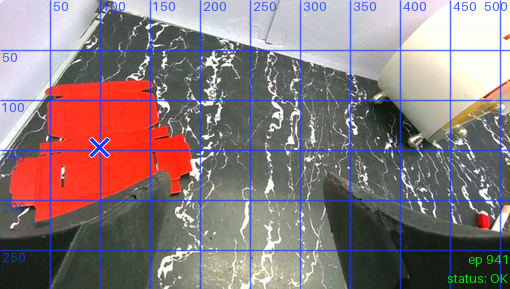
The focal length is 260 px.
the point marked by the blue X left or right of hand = left
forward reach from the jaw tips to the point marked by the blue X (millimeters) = 168
